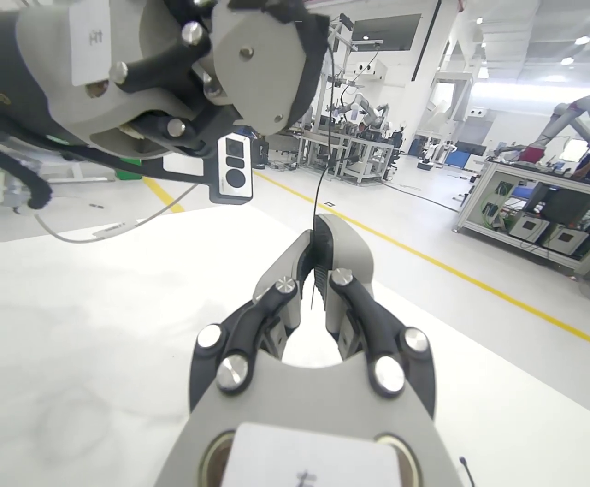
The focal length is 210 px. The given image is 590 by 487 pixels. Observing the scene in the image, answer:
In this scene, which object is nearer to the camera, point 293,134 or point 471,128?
point 293,134

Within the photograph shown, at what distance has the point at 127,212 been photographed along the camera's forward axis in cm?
168.8

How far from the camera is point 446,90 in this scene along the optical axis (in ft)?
17.27

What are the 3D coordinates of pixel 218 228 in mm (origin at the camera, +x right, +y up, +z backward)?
(-247, -3, -535)

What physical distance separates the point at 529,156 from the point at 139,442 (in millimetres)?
3618

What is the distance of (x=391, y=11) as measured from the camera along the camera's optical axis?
5.05 metres

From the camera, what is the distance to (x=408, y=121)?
555.9 centimetres

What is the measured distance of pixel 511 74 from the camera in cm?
490.1

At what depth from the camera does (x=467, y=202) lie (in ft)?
8.62

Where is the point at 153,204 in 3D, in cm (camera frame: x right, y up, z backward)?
(-146.4, 21.3, -188.6)

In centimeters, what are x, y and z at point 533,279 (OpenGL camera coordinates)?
(212.1, -49.7, -198.0)

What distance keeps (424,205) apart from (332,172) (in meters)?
1.81

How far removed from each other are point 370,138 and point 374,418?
4170 mm

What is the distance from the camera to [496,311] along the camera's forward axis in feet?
4.87

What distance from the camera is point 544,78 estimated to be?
4.61 meters

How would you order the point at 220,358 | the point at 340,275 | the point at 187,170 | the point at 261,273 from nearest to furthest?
the point at 220,358 < the point at 340,275 < the point at 187,170 < the point at 261,273

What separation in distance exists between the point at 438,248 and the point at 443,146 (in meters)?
4.84

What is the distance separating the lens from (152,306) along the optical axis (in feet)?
1.01

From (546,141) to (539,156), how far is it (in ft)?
0.64

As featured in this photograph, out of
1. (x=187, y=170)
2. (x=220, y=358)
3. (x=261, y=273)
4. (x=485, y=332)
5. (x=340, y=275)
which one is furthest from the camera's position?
(x=485, y=332)

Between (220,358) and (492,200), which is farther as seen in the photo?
(492,200)

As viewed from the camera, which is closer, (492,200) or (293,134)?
(492,200)

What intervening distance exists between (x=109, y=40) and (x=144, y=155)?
0.166 feet
